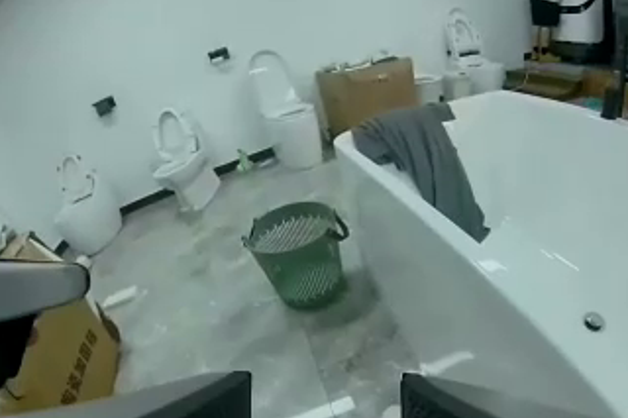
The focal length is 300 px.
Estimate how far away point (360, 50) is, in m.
2.562
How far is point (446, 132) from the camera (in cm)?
96.3
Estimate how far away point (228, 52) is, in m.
2.261
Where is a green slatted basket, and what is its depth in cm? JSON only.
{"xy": [299, 261], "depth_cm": 97.1}
